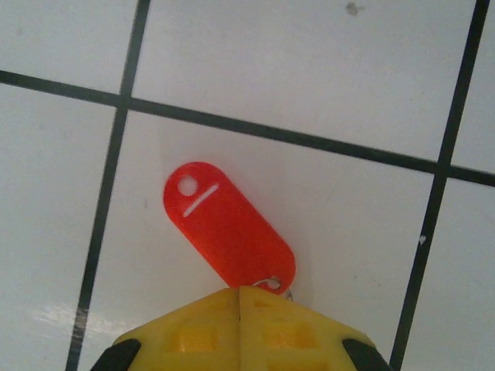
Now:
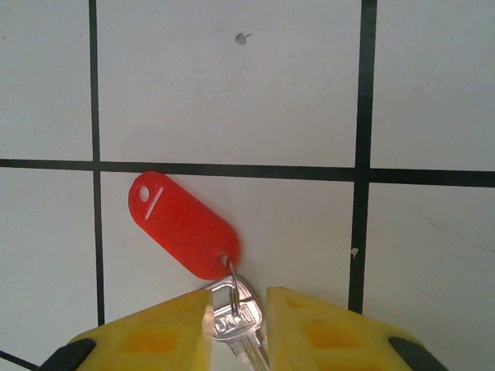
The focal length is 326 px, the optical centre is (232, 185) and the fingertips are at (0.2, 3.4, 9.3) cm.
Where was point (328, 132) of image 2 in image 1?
[419, 122]
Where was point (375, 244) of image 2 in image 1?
[442, 236]
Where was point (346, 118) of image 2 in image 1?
[439, 113]
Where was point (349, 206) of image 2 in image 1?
[425, 197]
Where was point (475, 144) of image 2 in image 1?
out of view
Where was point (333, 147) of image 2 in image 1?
[420, 138]
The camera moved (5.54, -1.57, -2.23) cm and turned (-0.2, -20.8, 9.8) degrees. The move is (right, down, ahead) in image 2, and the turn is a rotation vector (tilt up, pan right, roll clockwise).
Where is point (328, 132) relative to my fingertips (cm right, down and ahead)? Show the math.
In image 1: (419, 122)
Lens distortion: small
Without the rotation = (419, 122) rotated by (0.2, 20.8, -9.8) degrees = (607, 44)
Shift in x = 607 - 328 = 279 px
Pixels from centre = 607 - 232 = 375 px
Depth = (focal length * move right - pixels from centre * move ahead) / shift = (326 * 5.54 - 375 * (-2.23)) / 279 = (1806.04 - (-836.25)) / 279 = 2642.29 / 279 = 9.5 cm
Right of the camera = (x - centre x) * depth / focal length = (328 - 232) * 9.5 / 326 = 2.8 cm
Down from the camera = (y - centre y) * depth / focal length = (132 - 185) * 9.5 / 326 = -1.5 cm
From the fingertips = (right, down, depth) - fingertips = (2.8, -1.5, 9.5) - (0.2, 3.4, 9.3) = (2.6, -4.9, 0.2) cm
If I closed now, would that point be between the fingertips? no
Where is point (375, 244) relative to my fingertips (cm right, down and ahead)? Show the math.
In image 1: (442, 236)
Lens distortion: small
Without the rotation = (442, 236) rotated by (0.2, 20.8, -9.8) degrees = (683, 191)
Shift in x = 683 - 375 = 308 px
Pixels from centre = 683 - 232 = 451 px
Depth = (focal length * move right - pixels from centre * move ahead) / shift = (326 * 5.54 - 451 * (-2.23)) / 308 = (1806.04 - (-1005.73)) / 308 = 2811.77 / 308 = 9.1 cm
Right of the camera = (x - centre x) * depth / focal length = (375 - 232) * 9.1 / 326 = 4.0 cm
Down from the camera = (y - centre y) * depth / focal length = (244 - 185) * 9.1 / 326 = 1.6 cm
From the fingertips = (right, down, depth) - fingertips = (4.0, 1.6, 9.1) - (0.2, 3.4, 9.3) = (3.8, -1.8, -0.2) cm
If I closed now, would that point be between the fingertips? maybe
